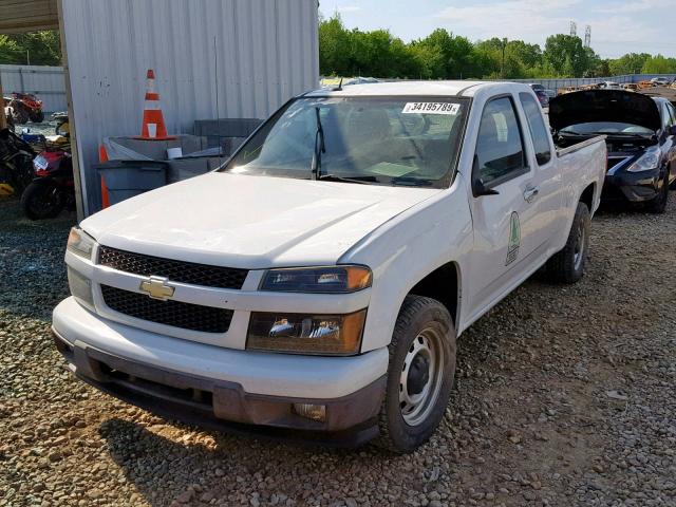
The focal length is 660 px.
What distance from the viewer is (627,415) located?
3.65m

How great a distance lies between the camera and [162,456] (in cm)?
321

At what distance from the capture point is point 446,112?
12.9 ft

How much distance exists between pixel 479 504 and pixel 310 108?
8.90 feet

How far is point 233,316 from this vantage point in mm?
2664

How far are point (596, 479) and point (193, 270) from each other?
82.3 inches

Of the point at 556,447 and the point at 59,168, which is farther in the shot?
the point at 59,168

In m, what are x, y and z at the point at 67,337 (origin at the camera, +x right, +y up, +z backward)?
(-1.29, -0.40, -3.12)

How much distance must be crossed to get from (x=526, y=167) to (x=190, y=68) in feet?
19.2

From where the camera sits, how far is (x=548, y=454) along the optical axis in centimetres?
327

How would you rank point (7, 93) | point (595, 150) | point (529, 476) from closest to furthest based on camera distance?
point (529, 476), point (595, 150), point (7, 93)

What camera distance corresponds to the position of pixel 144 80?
8273 mm

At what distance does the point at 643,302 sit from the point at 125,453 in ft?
14.3

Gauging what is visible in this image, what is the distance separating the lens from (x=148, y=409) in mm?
2924

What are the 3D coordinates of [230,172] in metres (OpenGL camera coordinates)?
(-0.70, 0.53, -4.27)

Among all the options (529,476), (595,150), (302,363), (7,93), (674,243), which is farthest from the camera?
(7,93)

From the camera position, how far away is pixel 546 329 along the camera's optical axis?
16.2ft

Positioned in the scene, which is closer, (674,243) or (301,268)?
(301,268)

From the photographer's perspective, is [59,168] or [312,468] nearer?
[312,468]

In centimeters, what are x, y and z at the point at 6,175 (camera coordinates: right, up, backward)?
(-494, 116, -977)

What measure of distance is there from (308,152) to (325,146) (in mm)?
119

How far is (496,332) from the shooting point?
191 inches

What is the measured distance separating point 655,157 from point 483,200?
6.39m
